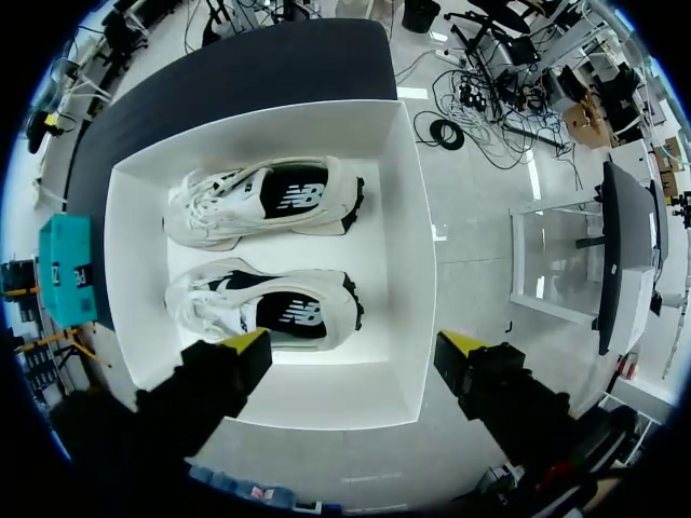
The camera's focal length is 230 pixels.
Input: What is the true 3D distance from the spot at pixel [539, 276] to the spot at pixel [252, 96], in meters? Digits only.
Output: 1.638
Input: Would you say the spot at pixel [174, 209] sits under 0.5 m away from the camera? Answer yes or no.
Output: Yes.
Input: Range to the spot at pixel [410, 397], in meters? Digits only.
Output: 0.197
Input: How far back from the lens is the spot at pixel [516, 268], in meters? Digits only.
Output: 1.059
